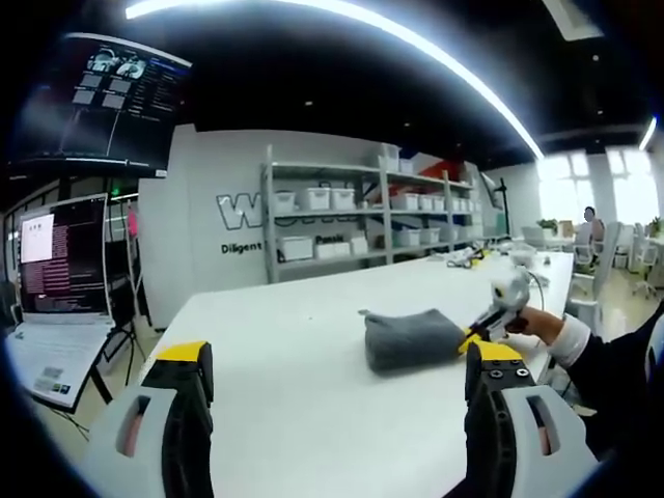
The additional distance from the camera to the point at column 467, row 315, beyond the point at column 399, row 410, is 28 cm.
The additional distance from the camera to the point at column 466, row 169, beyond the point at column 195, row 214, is 209 cm.
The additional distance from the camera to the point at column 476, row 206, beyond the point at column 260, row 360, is 372 cm.
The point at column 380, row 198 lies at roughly 352 cm from the camera.
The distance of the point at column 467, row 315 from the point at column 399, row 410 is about 40 cm.
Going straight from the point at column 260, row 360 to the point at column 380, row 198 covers 340 cm.
